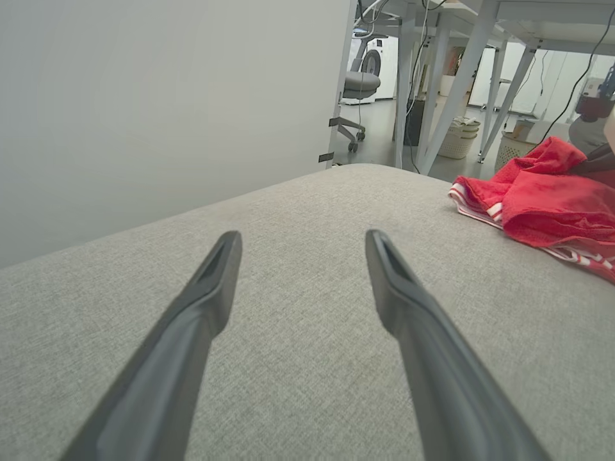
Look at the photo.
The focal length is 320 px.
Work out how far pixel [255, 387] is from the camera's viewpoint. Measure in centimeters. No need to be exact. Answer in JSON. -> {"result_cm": 16}
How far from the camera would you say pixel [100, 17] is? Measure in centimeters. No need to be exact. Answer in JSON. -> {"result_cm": 36}
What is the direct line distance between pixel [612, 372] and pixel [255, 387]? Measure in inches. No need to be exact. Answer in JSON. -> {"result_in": 9}
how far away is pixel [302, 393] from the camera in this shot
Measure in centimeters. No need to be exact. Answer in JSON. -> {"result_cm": 16}
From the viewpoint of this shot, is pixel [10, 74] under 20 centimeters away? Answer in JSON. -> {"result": false}
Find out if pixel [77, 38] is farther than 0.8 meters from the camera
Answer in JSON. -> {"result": false}
